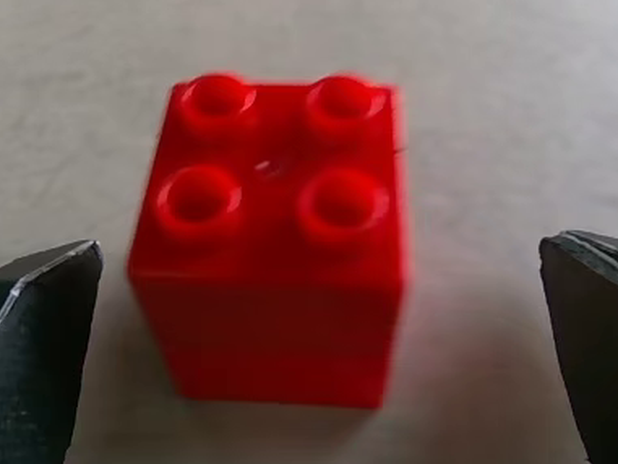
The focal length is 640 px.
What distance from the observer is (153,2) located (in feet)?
0.512

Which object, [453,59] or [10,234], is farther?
[453,59]

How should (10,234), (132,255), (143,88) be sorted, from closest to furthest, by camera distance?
(132,255), (10,234), (143,88)

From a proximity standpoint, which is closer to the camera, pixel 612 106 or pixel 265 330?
pixel 265 330

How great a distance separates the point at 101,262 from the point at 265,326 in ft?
0.115

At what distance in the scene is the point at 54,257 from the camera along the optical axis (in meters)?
0.087

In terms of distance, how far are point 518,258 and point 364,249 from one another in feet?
0.160

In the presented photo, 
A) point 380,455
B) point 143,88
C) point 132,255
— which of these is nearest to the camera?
point 132,255

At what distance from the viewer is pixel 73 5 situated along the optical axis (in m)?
0.156

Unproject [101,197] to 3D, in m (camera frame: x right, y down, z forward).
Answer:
(-0.041, -0.007, 0.122)

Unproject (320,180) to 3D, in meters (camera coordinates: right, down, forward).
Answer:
(0.001, -0.006, 0.075)

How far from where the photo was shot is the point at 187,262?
0.243 feet

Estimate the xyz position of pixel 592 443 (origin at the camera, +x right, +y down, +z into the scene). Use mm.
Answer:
(36, 27, 86)

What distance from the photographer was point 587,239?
0.090 m

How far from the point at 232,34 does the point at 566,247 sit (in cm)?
9.3

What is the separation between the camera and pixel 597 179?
0.409ft

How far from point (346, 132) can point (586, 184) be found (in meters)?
0.063

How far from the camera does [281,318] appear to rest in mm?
81

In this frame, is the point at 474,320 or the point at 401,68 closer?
the point at 474,320

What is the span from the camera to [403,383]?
102 millimetres

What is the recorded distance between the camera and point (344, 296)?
76mm

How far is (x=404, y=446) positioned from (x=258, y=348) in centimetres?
2.8

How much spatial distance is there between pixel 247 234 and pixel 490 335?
49 mm
